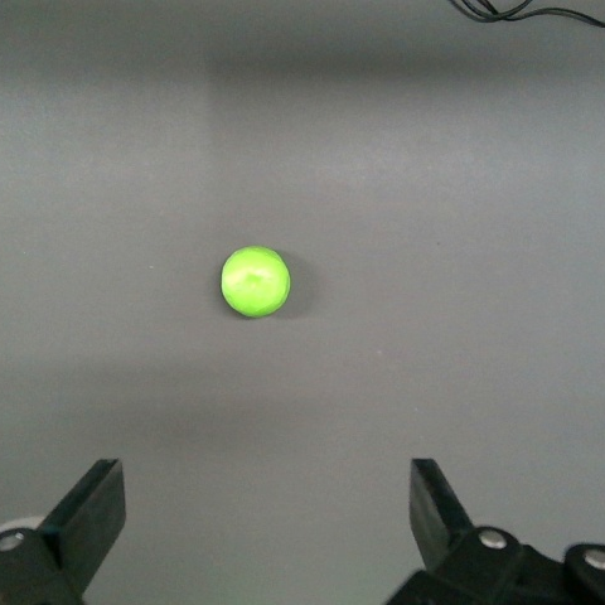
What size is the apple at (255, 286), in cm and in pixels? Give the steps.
True size: about 7.8 cm
Opposite edges: (255, 246), (255, 318)
Apparent size = 318 - 246 = 72 px
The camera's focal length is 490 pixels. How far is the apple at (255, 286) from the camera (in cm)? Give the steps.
Depth = focal length * true size / apparent size = 490 * 7.8 / 72 = 53.1 cm
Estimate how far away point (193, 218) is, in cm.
57.7
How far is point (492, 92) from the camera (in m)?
0.552
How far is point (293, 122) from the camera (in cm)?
55.9
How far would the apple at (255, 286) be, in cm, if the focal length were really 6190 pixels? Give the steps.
Depth = focal length * true size / apparent size = 6190 * 7.8 / 72 = 670.6 cm
